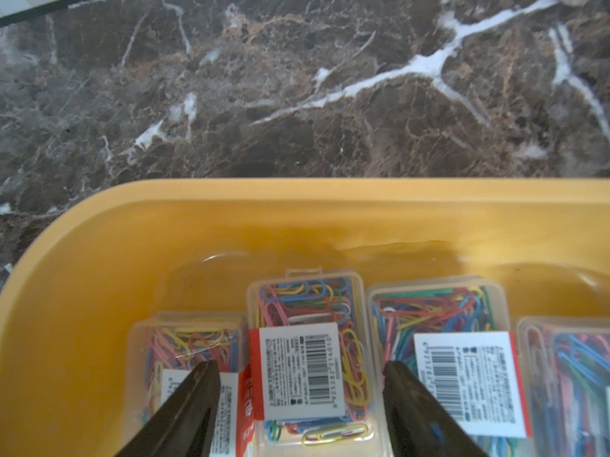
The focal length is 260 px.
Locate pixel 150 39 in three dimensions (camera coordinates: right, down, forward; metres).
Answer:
(-0.094, -0.108, 0.153)

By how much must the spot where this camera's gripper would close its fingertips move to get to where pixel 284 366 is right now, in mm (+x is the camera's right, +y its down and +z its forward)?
(-6, -1, 4)

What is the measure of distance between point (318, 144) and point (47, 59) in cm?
17.9

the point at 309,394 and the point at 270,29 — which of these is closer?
the point at 309,394

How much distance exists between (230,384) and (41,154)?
0.169 m

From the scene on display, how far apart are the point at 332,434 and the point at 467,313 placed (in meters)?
0.069

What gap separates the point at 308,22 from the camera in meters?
0.148

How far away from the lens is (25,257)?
0.074m

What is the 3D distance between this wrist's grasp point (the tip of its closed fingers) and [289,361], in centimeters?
0.6

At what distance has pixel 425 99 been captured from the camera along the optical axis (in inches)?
5.45

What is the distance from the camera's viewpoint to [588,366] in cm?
9.4

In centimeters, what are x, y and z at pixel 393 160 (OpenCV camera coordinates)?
(4.6, -3.4, 13.6)

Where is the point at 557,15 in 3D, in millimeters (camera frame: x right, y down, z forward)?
(134, -106, 139)

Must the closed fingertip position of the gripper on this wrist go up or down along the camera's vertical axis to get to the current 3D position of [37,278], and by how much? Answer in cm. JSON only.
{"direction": "up", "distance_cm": 3.6}

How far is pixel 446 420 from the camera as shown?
6.7cm

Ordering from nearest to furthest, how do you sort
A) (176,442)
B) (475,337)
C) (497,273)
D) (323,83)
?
(176,442) → (475,337) → (497,273) → (323,83)

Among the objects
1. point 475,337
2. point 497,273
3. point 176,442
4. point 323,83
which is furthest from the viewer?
point 323,83

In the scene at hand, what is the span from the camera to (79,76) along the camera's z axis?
15.3 centimetres

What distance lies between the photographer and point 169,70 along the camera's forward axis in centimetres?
15.0

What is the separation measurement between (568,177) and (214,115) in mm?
186

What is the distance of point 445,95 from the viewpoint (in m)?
0.138

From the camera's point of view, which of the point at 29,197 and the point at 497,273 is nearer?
the point at 497,273

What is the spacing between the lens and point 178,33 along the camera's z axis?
152 mm

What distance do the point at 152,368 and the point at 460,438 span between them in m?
0.112

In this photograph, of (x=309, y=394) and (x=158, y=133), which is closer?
(x=309, y=394)

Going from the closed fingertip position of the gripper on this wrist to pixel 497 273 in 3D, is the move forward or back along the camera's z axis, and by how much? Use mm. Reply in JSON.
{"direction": "forward", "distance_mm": 24}
